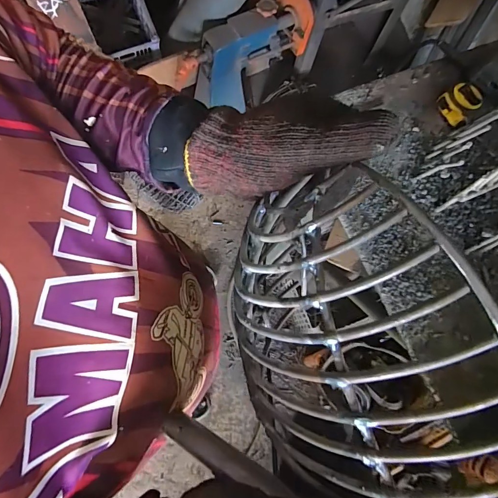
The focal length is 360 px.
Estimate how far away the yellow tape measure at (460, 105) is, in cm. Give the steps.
Endpoints: (441, 117), (478, 88)
True span ≈ 6.3 cm
Apparent span = √((478 − 441)² + (117 − 88)²) = 47 px
Depth = focal length × true span ÷ apparent span = 360 × 6.3 ÷ 47 = 48.3 cm
